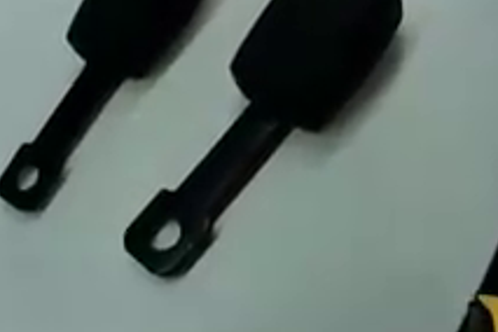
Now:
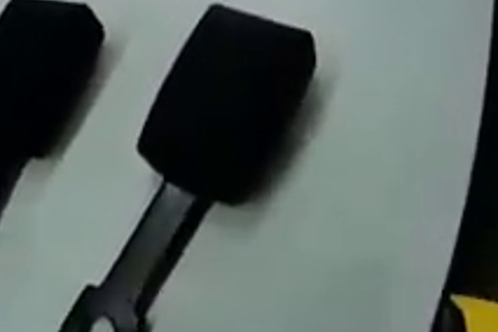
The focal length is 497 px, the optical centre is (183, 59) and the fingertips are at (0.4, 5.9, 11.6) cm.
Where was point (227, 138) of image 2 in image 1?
[314, 67]
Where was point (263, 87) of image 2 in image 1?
[351, 24]
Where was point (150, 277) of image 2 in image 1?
[224, 189]
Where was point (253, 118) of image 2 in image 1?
[340, 49]
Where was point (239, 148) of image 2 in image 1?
[324, 78]
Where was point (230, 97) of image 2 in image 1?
[320, 30]
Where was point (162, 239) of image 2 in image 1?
[241, 156]
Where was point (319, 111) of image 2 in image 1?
[400, 61]
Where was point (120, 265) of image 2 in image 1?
[196, 175]
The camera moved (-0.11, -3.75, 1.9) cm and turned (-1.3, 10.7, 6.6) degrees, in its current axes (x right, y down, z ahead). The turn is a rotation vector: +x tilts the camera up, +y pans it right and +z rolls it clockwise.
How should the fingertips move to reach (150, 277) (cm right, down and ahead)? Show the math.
Same point in image 1: (224, 189)
Lens distortion: too large to triangulate
Depth by eye ≈ 18.1 cm
Right of the camera ≈ -1.3 cm
Down from the camera ≈ 8.5 cm
Offset = (right, down, depth) − fingertips = (-1.3, 8.5, 18.1) − (0.4, 5.9, 11.6) = (-1.7, 2.6, 6.5) cm
Would closing now pinch that exact spot? no
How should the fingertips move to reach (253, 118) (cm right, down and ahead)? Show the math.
Same point in image 1: (340, 49)
Lens distortion: small
Without the rotation = (340, 49) rotated by (1.3, -10.7, -6.6) degrees = (240, 26)
Disparity in y = 26 − 118 = -92 px
Pixels from centre = 26 − 59 = -33 px
Depth = (focal length × move down − pixels from centre × move ahead) ÷ disparity = (497 × (-3.75) − (-33) × 1.9) ÷ (-92) = (-1863.75 − (-62.7)) ÷ (-92) = -1801.05 ÷ (-92) = 19.6 cm
Right of the camera = (x − centre x) × depth ÷ focal length = (253 − 183) × 19.6 ÷ 497 = 2.8 cm
Down from the camera = (y − centre y) × depth ÷ focal length = (118 − 59) × 19.6 ÷ 497 = 2.3 cm
Offset = (right, down, depth) − fingertips = (2.8, 2.3, 19.6) − (0.4, 5.9, 11.6) = (2.4, -3.6, 8.0) cm
Would closing now pinch that exact spot? no
